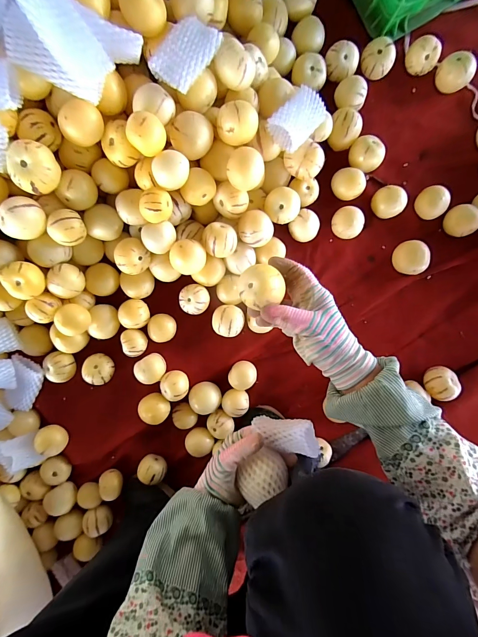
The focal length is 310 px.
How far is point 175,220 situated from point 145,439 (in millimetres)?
383

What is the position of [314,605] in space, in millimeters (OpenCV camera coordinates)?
(36, 136, 146)

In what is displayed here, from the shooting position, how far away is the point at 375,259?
53.1cm

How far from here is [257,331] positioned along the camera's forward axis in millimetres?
515

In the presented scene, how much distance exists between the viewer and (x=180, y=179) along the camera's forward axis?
0.398 m

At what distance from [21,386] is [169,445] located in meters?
0.258

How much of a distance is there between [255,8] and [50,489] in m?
0.833

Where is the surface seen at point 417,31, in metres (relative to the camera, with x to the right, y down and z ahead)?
(0.291, -0.466, 0.500)

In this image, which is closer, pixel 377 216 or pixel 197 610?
pixel 197 610

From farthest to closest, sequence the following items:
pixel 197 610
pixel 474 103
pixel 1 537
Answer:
pixel 474 103 → pixel 1 537 → pixel 197 610

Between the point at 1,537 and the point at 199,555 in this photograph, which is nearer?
the point at 199,555

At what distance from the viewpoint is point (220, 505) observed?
1.214 ft

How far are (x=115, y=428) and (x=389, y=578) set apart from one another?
0.501m

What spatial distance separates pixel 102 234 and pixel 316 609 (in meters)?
0.455

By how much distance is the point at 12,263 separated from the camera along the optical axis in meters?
0.410

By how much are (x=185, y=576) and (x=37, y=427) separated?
1.243 feet

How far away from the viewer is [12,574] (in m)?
0.448

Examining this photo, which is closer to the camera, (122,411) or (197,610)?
(197,610)

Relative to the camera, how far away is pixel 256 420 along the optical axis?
0.408 m

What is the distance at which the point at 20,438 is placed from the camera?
20.10 inches

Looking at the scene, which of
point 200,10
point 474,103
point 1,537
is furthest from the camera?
point 474,103

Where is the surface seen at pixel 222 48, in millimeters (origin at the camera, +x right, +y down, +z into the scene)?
(-20, -325, 371)

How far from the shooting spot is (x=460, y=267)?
1.700 feet
